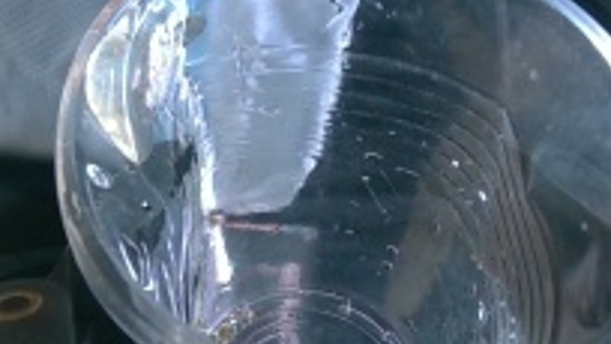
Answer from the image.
cup pixel	(375, 189)
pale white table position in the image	not in view
